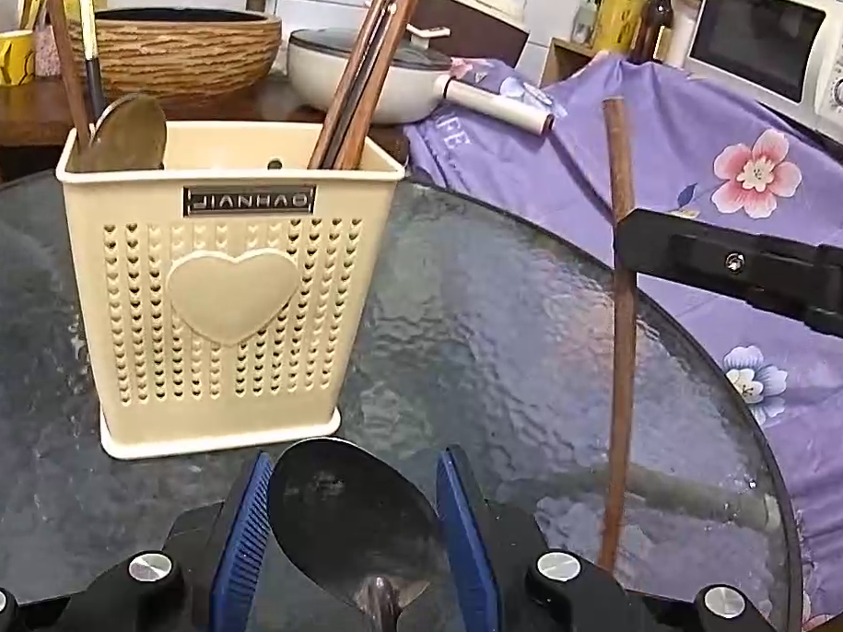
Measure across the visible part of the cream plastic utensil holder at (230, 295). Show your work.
Actual span ~ 13.1 cm
Edges: (80, 298), (373, 267)
Span in pixels = sqrt((373 - 80)**2 + (298 - 267)**2) = 295 px
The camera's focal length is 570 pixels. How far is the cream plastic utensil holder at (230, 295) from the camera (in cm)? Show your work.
Distance from the camera = focal length * actual span / span in pixels = 570 * 13.1 / 295 = 25.3 cm
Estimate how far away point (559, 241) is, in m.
0.626
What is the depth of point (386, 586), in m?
0.112
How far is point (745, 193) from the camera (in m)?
0.720
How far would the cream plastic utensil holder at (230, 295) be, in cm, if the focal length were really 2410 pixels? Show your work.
Distance from the camera = focal length * actual span / span in pixels = 2410 * 13.1 / 295 = 107.0 cm
